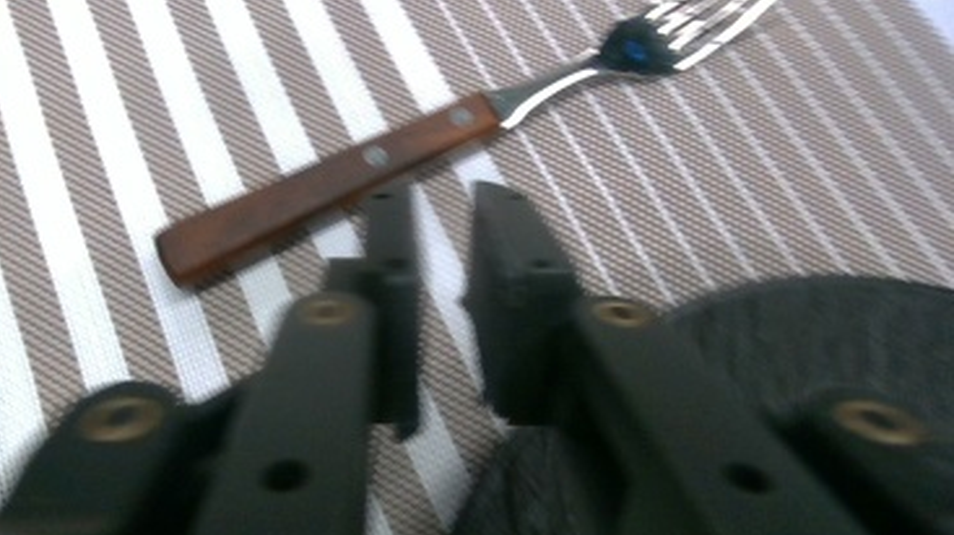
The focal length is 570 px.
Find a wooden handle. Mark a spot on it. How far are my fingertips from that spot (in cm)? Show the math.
Where the fingertips would meet: at (428, 258), depth ≈ 10.8 cm
Wooden handle: at (214, 240), depth ≈ 14.1 cm
Forward = object depth - fingertip depth = 14.1 - 10.8 = 3.3 cm
Right of the fingertips ≈ -5.2 cm
Down from the fingertips ≈ -0.6 cm
Distance = sqrt(forward^2 + right^2 + down^2) = sqrt(3.3^2 + (-5.2)^2 + (-0.6)^2) = 6.2 cm
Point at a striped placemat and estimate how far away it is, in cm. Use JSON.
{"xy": [118, 94], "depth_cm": 16.5}
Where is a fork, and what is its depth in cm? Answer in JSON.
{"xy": [703, 14], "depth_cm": 18.1}
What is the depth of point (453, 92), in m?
0.17
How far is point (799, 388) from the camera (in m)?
0.13
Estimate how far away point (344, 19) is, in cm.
17.6
